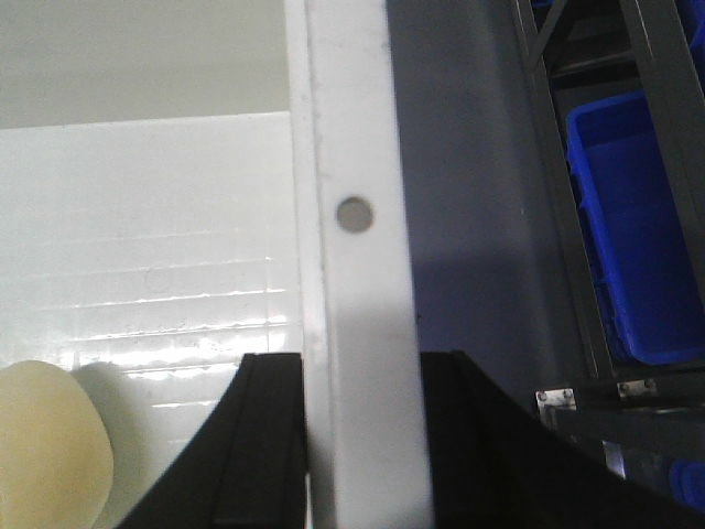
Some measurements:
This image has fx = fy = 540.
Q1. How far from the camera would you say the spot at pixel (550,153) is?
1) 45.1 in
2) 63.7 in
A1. 1

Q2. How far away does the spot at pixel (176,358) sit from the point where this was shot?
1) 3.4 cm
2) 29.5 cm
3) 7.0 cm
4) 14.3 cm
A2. 2

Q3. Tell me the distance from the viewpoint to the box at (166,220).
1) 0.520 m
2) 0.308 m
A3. 2

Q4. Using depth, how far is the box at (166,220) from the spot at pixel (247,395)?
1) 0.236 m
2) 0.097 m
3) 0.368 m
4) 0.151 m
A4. 1

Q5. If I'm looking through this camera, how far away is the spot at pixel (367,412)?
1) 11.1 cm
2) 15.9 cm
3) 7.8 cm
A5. 3

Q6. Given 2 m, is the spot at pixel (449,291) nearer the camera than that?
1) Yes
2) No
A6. 1

